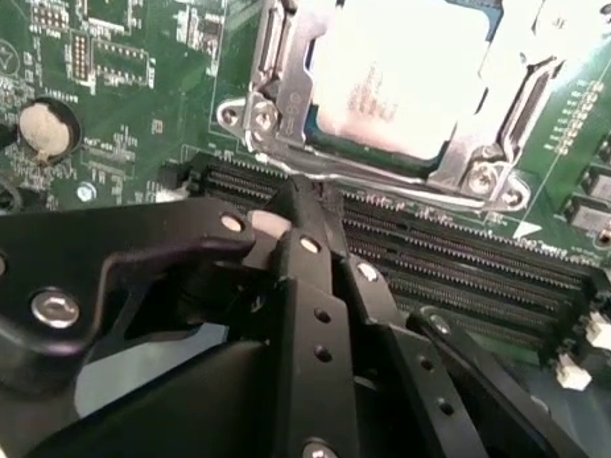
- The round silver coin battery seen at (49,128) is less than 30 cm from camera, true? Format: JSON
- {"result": true}
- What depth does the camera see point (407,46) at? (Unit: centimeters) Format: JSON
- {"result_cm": 14.5}
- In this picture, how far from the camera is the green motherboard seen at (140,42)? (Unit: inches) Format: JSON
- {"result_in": 6.5}
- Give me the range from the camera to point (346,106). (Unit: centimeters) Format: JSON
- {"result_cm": 15.6}
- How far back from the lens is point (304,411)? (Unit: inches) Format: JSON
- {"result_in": 2.7}
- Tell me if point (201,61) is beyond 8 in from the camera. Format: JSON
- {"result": false}
